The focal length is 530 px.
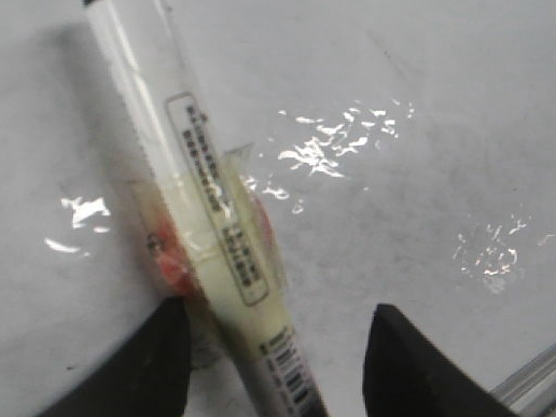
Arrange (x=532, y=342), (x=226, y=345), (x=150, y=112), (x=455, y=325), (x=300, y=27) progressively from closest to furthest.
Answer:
(x=150, y=112) < (x=226, y=345) < (x=300, y=27) < (x=455, y=325) < (x=532, y=342)

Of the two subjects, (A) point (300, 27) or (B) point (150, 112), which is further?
(A) point (300, 27)

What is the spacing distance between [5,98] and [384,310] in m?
0.089

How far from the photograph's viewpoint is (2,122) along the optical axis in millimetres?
108

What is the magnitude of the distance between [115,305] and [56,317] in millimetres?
13

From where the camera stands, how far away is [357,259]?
0.165m

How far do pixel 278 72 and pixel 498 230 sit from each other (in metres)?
0.113

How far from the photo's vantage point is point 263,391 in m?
0.112

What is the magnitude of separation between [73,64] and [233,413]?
9.4cm

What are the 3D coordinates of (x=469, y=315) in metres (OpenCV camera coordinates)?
(0.070, 0.039, 0.197)

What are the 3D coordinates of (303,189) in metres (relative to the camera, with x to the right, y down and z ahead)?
(0.007, -0.006, 0.152)

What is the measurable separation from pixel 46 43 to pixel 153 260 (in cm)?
5.2

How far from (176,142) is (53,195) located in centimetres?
3.7

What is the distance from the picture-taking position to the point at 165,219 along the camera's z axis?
0.119 m

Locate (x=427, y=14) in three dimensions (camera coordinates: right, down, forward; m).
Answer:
(0.051, -0.066, 0.179)

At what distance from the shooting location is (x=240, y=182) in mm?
107

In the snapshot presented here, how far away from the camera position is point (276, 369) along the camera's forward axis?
110 mm

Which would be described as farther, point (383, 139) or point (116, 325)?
point (383, 139)

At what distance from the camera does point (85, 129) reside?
0.117 meters

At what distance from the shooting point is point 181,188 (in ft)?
0.315

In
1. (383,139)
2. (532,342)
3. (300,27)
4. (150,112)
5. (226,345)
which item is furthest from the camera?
(532,342)

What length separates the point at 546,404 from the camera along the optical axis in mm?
217
